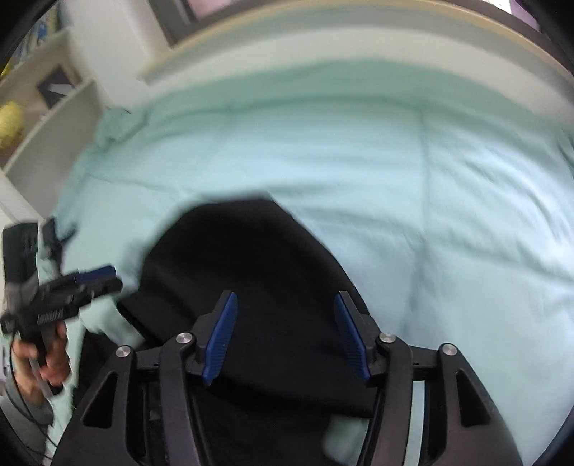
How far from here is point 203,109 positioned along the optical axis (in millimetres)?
442

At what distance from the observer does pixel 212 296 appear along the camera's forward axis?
20.0 centimetres

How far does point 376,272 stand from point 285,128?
0.271 m

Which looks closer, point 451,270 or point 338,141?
point 451,270

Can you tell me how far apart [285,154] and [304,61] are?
0.262m

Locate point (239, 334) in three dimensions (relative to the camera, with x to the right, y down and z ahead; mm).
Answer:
(-40, 85, 177)

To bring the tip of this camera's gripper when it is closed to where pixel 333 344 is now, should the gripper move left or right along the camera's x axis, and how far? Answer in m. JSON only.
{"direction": "right", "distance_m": 0.039}

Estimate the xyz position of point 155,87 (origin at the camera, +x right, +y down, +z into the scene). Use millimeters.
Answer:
(-440, -509, 515)

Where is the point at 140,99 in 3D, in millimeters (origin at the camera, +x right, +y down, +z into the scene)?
(-552, -526, 575)

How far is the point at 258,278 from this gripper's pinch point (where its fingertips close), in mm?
78

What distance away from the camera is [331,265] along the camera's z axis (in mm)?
187

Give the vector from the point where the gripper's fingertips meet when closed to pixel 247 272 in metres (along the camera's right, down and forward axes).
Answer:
(-0.037, -0.003, 0.076)

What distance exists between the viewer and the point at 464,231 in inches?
7.07

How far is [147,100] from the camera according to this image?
57.0 centimetres

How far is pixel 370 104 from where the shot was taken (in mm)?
296

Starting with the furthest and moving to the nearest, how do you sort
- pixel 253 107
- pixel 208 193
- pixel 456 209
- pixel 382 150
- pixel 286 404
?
pixel 253 107 → pixel 208 193 → pixel 382 150 → pixel 456 209 → pixel 286 404

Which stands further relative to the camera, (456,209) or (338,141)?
(338,141)

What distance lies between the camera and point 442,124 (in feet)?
0.792

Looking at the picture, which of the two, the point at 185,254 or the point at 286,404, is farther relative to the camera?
the point at 185,254

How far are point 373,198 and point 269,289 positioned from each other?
0.152 metres

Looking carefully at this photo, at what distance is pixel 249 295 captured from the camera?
7.80 inches

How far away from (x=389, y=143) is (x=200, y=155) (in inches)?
13.00

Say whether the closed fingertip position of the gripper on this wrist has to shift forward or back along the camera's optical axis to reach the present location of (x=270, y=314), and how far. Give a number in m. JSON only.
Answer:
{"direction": "forward", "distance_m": 0.058}

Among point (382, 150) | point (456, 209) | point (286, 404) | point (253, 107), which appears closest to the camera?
point (286, 404)

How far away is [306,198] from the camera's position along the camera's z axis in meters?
0.260

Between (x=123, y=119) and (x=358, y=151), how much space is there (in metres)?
0.881
